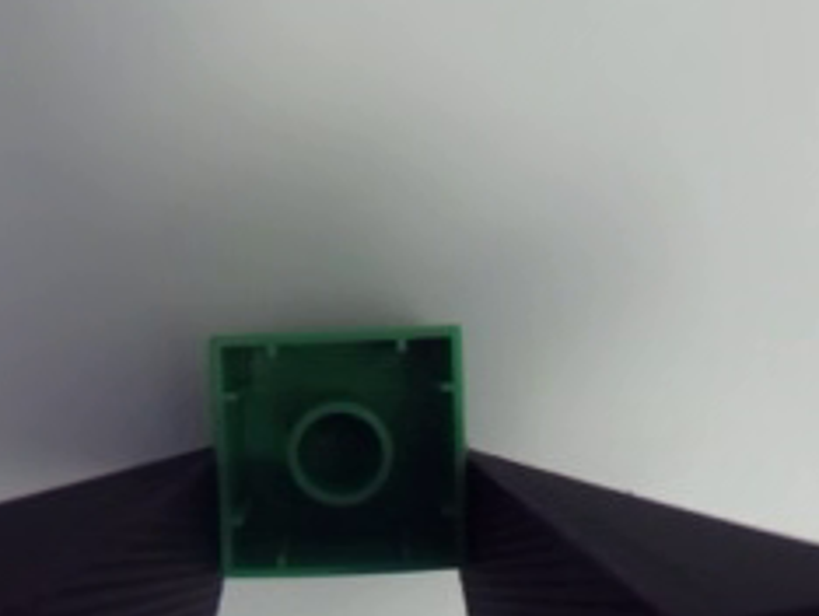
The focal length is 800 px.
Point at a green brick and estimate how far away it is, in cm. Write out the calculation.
Position in the image: (334, 400)
Opposite edges: (333, 335), (346, 572)
Apparent size = √((346 - 333)² + (572 - 335)²) = 237 px
Actual size ≈ 3.0 cm
Depth = focal length × actual size / apparent size = 800 × 3.0 / 237 = 10.1 cm
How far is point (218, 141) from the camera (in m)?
0.122
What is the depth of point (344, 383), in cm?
9.9
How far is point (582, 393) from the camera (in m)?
0.119
